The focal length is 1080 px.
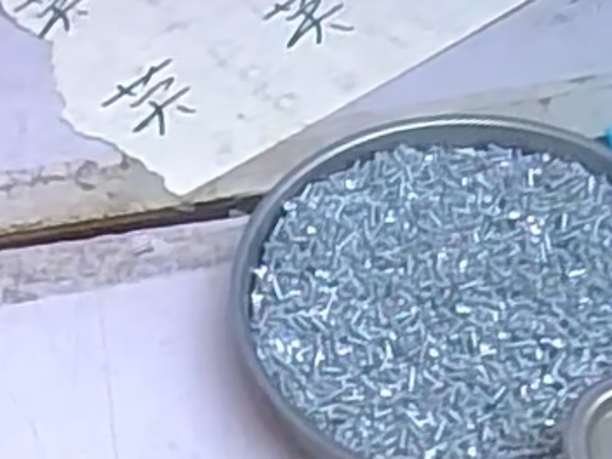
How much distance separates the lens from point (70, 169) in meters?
0.37

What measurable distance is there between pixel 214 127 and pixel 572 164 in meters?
0.12

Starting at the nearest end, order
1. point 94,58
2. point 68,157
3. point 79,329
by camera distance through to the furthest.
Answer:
point 79,329, point 68,157, point 94,58

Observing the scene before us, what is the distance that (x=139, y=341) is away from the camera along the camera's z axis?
325 mm

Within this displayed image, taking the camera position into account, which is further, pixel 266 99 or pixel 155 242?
pixel 266 99

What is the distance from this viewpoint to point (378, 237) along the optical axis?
0.33 m

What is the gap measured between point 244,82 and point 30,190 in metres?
0.09

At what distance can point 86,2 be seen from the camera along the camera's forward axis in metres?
0.43

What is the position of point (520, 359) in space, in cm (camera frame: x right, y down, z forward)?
(6.1, 3.7, 30.5)

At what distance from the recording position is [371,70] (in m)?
0.40

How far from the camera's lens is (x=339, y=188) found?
0.34 m

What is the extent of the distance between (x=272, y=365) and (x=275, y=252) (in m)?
0.04

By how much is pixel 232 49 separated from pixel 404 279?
13.0 cm

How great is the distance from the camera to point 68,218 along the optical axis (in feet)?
1.17

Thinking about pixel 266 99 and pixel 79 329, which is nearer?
pixel 79 329

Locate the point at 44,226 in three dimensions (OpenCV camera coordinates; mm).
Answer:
(-86, -1, 354)

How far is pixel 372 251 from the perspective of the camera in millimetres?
330

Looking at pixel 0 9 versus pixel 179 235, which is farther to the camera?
pixel 0 9

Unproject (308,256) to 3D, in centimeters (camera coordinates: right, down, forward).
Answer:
(0.1, 0.8, 32.4)

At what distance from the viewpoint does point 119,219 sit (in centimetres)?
35.7

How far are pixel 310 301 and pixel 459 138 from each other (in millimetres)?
80

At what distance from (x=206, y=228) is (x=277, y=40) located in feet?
0.31

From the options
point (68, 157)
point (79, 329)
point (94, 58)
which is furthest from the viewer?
point (94, 58)
